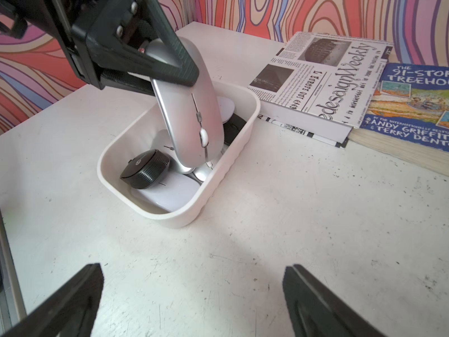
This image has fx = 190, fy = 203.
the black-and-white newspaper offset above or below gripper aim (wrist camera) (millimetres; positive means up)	73
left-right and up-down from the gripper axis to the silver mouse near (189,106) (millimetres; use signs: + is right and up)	[-8, 58]
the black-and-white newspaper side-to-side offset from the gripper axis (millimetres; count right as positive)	222
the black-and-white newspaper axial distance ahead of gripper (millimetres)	313
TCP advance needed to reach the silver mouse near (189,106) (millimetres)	117
